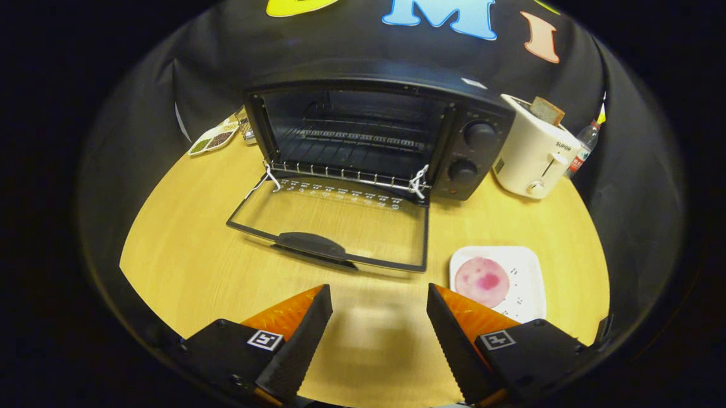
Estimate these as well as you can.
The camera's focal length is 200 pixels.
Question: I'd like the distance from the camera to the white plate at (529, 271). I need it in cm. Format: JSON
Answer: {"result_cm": 19.3}

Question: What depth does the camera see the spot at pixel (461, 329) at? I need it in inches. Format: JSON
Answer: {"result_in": 2.9}

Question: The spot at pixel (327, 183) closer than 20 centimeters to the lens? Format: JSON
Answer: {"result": false}

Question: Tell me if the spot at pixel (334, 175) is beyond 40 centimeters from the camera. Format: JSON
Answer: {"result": false}

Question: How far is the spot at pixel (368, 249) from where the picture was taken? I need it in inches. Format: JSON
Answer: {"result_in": 9.2}

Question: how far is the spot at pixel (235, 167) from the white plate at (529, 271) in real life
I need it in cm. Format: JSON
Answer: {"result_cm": 57.1}

